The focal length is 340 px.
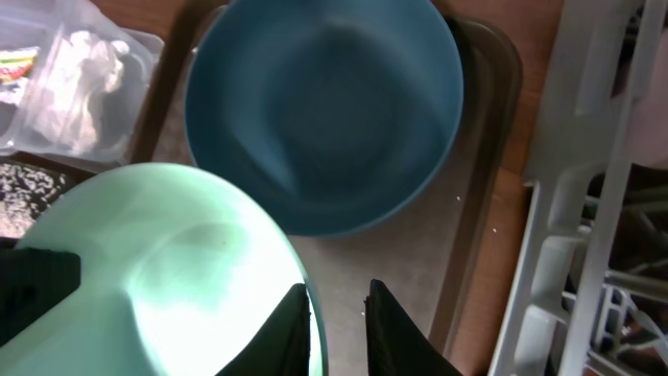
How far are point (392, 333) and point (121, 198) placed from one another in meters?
0.11

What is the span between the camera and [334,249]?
27.2 cm

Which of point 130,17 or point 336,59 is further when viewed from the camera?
point 130,17

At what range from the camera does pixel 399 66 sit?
271 mm

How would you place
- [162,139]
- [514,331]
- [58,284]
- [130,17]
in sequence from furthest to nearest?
[130,17] → [162,139] → [514,331] → [58,284]

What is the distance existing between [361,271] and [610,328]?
16.8 centimetres

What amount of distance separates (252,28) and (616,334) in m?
0.34

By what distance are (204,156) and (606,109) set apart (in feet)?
0.83

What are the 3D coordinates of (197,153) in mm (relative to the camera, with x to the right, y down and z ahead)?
(-99, -25, 252)

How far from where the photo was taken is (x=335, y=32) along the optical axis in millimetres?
285

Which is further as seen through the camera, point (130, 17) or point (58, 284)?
point (130, 17)

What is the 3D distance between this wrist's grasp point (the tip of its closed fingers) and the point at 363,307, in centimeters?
17.9

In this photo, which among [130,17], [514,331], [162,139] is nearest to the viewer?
[514,331]

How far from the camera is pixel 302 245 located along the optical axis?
27.8 cm

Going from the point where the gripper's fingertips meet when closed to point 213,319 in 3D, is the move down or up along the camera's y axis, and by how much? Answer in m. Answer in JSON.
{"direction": "down", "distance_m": 0.021}

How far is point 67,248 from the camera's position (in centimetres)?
12.5

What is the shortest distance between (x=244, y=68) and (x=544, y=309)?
272 millimetres

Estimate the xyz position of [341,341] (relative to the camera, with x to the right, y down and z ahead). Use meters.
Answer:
(0.009, 0.120, 0.262)

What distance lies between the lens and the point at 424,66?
25.2 cm

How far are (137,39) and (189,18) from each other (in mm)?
54

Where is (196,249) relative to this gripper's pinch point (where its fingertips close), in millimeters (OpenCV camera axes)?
(-57, -8, 50)

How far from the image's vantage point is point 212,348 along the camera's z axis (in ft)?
0.46

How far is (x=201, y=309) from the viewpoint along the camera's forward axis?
0.14 metres

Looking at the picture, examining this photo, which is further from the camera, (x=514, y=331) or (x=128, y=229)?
(x=514, y=331)

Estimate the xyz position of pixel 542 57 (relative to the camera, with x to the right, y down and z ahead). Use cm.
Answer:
(16.4, -10.0, 26.0)

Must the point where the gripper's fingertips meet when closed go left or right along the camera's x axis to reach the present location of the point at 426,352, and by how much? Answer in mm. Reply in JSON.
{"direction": "right", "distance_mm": 17}

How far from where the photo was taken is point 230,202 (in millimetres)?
126
